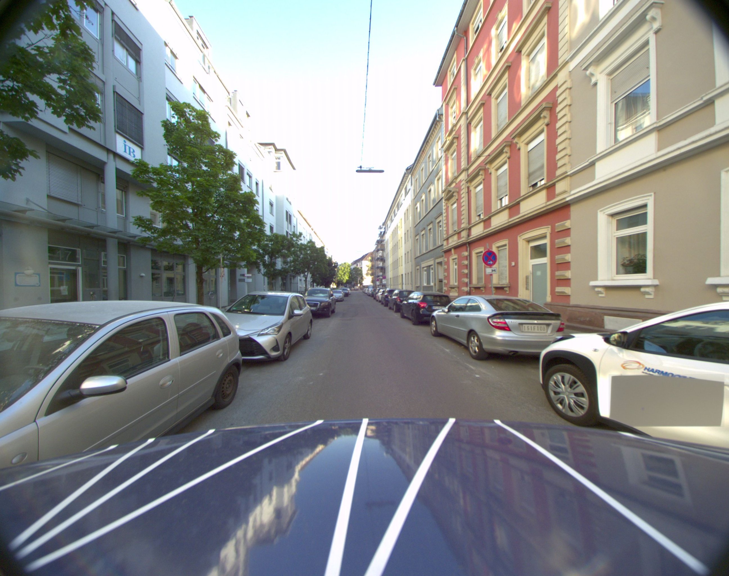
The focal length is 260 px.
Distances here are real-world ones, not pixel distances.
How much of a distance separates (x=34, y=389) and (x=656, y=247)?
383 inches

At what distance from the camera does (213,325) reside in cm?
344

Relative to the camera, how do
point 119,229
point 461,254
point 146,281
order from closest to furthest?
point 119,229 → point 146,281 → point 461,254

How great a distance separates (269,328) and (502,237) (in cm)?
1110

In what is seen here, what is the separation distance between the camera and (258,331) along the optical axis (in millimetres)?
5266

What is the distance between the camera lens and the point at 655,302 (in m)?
5.83

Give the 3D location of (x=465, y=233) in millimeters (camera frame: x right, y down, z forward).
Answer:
(6028, -3473, 15498)

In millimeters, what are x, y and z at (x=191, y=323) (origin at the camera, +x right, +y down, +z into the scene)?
(-2075, 392, 3053)

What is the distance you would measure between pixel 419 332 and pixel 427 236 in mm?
16659

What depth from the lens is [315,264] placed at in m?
31.4

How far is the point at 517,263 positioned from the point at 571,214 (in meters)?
3.03

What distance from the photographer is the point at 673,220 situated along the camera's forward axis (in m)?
5.46

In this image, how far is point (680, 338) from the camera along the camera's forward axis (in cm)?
204

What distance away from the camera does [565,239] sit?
8304mm

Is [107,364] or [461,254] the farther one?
[461,254]

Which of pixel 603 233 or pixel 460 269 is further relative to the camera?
pixel 460 269

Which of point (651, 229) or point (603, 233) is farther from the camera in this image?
point (603, 233)

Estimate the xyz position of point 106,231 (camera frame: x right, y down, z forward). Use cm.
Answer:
(-961, -222, 949)

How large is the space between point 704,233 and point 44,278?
56.1ft

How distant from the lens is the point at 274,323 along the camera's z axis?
5.71 meters

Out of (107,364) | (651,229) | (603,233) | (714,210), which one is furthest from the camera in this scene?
(603,233)

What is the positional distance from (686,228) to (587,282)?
2.53 metres

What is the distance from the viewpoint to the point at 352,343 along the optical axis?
797 centimetres
